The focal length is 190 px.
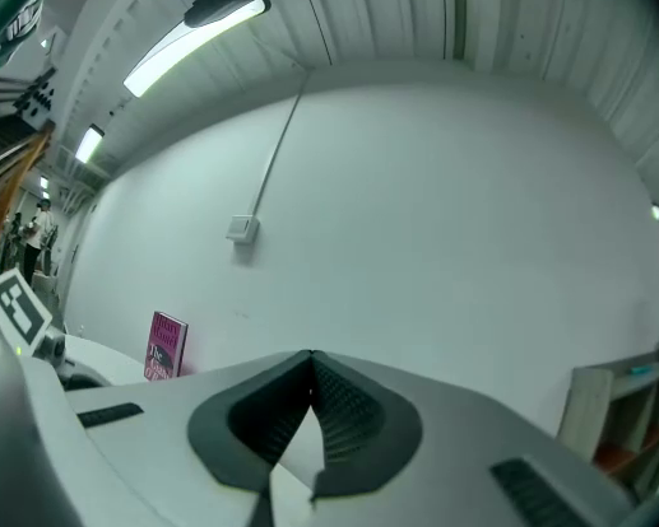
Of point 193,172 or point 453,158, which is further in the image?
point 193,172

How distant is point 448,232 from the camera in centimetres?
44.8

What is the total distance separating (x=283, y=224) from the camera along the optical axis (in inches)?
22.47

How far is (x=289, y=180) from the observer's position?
0.623 metres

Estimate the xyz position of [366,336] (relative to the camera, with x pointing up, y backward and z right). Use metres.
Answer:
(-0.167, -0.423, 0.086)

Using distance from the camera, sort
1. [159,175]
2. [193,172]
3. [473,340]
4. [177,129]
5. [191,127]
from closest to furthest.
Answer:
[473,340], [193,172], [159,175], [191,127], [177,129]

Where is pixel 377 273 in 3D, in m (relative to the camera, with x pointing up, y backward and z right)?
(-0.023, -0.462, 0.118)

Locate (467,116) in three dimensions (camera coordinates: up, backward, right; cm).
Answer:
(55.1, -54.0, 53.7)

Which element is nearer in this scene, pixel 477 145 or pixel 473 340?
pixel 473 340

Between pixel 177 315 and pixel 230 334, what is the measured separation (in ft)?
0.903

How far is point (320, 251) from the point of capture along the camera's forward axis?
515mm

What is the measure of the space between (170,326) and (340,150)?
809mm

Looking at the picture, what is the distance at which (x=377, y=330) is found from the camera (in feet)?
1.382

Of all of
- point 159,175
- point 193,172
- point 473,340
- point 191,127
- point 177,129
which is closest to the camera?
point 473,340

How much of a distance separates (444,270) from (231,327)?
59.2 cm

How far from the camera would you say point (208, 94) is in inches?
41.78

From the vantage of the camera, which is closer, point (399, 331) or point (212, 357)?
point (399, 331)

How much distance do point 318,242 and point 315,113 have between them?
0.641m

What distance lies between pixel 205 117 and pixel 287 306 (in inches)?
63.90

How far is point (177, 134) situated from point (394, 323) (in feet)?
6.749

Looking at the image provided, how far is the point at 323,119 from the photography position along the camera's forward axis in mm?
697

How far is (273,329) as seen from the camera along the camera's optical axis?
47.8 centimetres

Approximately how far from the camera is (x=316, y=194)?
57.7 cm
